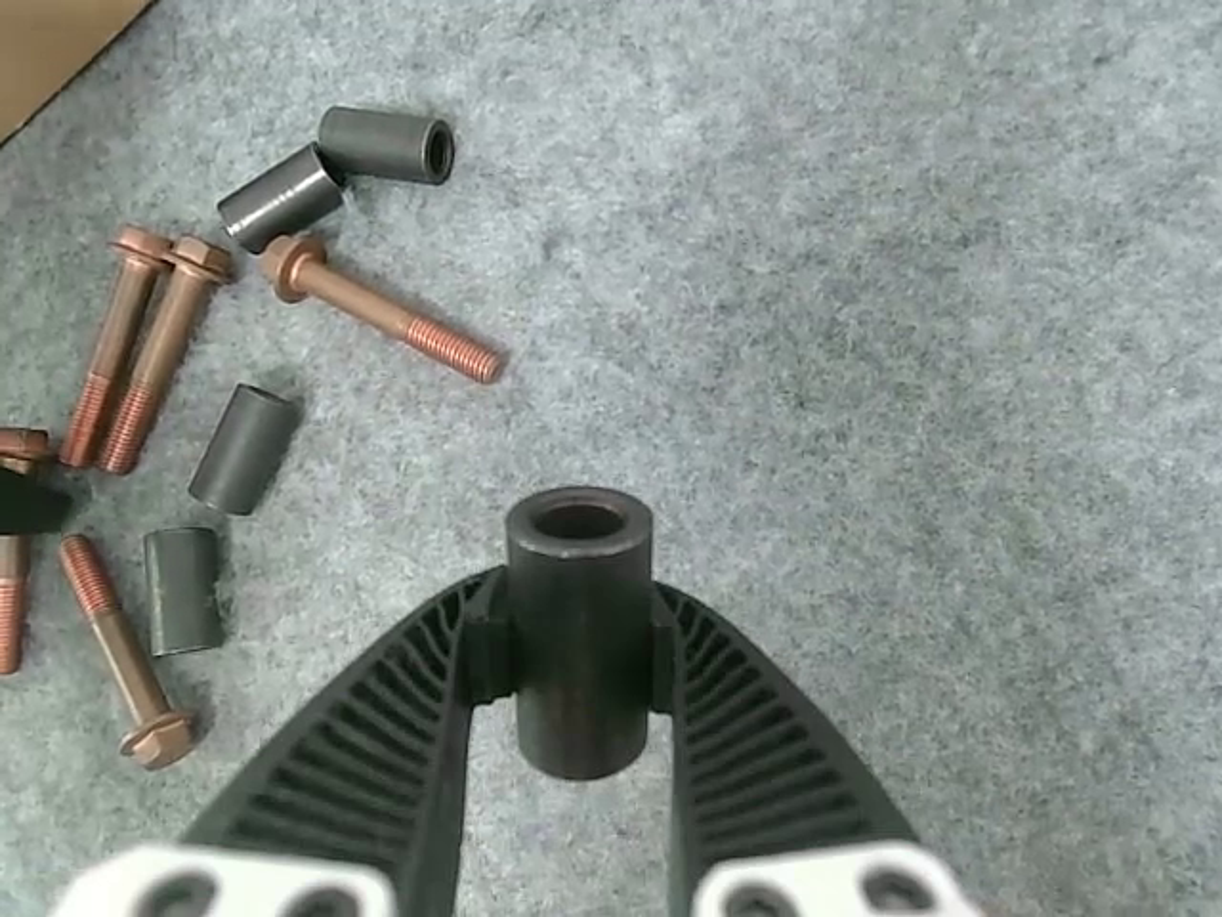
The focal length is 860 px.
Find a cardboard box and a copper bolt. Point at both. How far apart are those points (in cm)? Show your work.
Cardboard box: at (48, 37), depth ≈ 26.4 cm
Copper bolt: at (294, 262), depth ≈ 24.5 cm
Difference in the image plane ≈ 11.3 cm
Depth difference = 26.4 - 24.5 = 1.9 cm
Distance = √(difference in the image plane² + depth difference²) = √(11.3² + 1.9²) = 11.5 cm
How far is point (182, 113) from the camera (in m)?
0.276
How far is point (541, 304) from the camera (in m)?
0.241
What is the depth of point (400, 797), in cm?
8.7
